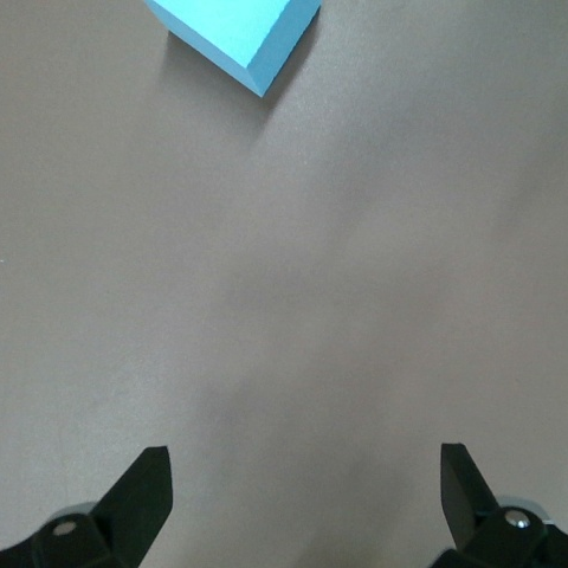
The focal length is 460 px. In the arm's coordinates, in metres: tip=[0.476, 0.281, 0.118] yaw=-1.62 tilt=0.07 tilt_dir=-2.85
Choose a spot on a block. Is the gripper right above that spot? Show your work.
Block: pixel (247, 36)
Going straight down, the gripper lands at: (312, 347)
Offset right in the image: about -0.024 m
Offset up in the image: about 0.160 m
Image right, in the arm's axes = (cos(yaw), sin(yaw)) = (cos(-1.62), sin(-1.62)) = (-0.049, -0.999)
Image up, in the arm's axes = (-sin(yaw), cos(yaw)) = (0.999, -0.049)
Move = offset right * image right + offset up * image up = -0.024 * (-0.049, -0.999) + 0.160 * (0.999, -0.049) = (0.161, 0.016) m
Goal = tip + move = (0.476, 0.281) + (0.161, 0.016) = (0.637, 0.297) m
Distance to move = sqrt(0.161^2 + 0.016^2) = 0.162 m
Lined up (within 0.02 m)? 0.162 >= 0.02, so no
